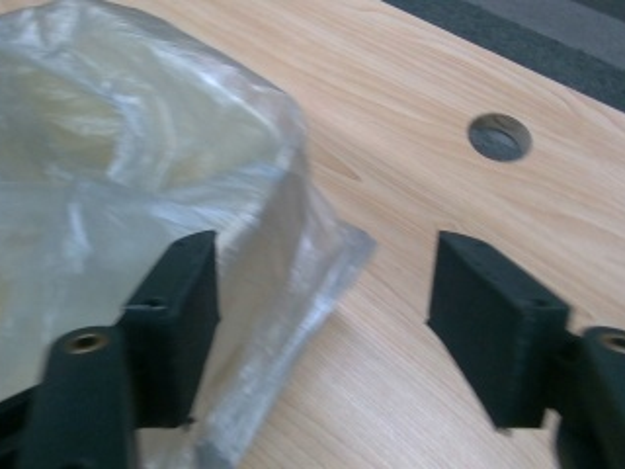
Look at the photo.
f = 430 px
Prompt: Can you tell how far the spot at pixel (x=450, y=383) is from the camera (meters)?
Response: 0.255

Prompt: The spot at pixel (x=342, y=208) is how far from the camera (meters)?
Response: 0.310

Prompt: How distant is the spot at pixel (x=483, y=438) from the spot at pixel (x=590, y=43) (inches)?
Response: 55.0

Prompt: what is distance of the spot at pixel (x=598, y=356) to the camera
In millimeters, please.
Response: 64

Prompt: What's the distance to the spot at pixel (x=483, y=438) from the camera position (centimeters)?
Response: 24.3

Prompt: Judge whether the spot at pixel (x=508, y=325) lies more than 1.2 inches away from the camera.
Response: Yes.

